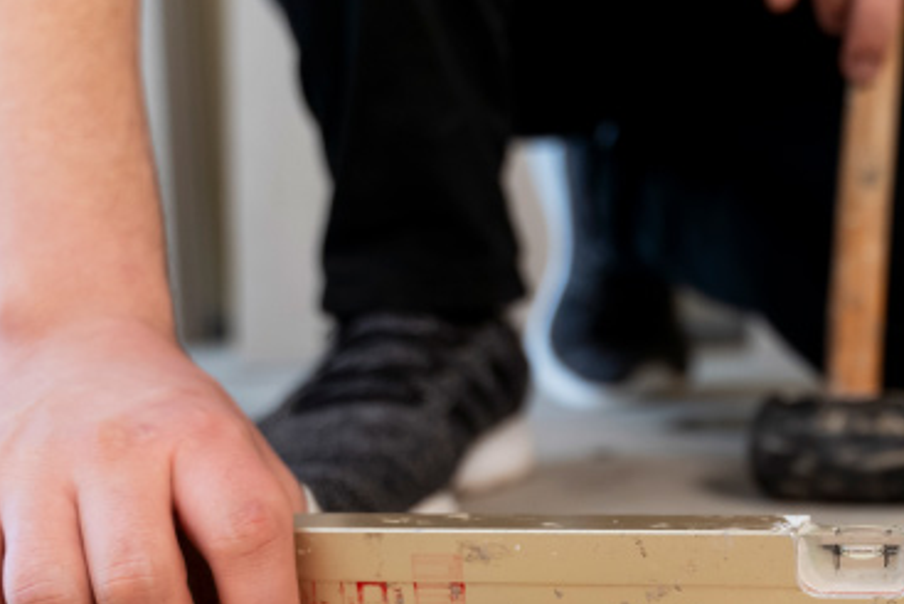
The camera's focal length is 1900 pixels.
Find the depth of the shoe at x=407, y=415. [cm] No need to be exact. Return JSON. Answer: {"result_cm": 80}
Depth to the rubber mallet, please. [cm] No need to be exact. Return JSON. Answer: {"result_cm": 91}
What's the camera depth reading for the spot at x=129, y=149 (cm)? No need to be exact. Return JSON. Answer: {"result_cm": 61}
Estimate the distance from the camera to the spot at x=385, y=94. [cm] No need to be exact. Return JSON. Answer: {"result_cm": 84}
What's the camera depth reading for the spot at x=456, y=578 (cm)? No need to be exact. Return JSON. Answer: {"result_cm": 56}
